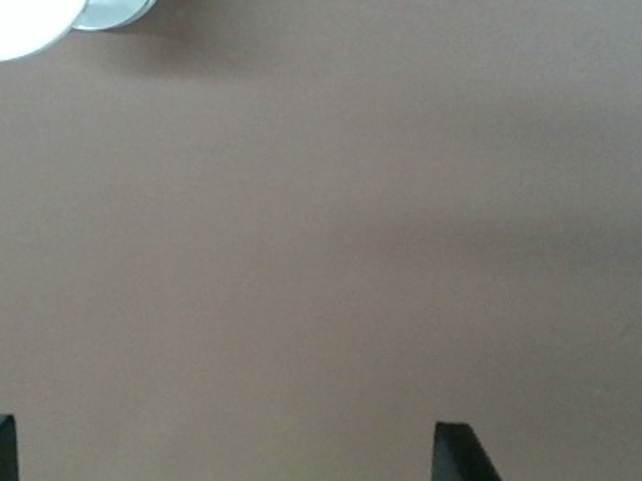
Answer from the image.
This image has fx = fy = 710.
(1) What's the depth of pixel (504, 410) in this frame in inches? Reply in plain English.
Solution: Judging by eye, pixel (504, 410) is 27.6 in from the camera.
(2) camera to pixel (371, 297) distance pls
In inches, please. Reply in plain English.
Solution: The z-distance from the camera to pixel (371, 297) is 26.0 in.
(3) Can you tell how far pixel (546, 228) is from the camera in inches? Reply in plain English.
Solution: The depth of pixel (546, 228) is 25.4 in.
(4) Please tell me the depth of pixel (294, 450) as seen from the camera. In inches, please. Reply in plain English.
Solution: In this image, the depth of pixel (294, 450) is roughly 28.0 in.
(5) Measure how far pixel (633, 163) and pixel (310, 358) are from each other. In inches, please. Reply in plain English.
Solution: The distance of pixel (633, 163) from pixel (310, 358) is about 13.2 in.
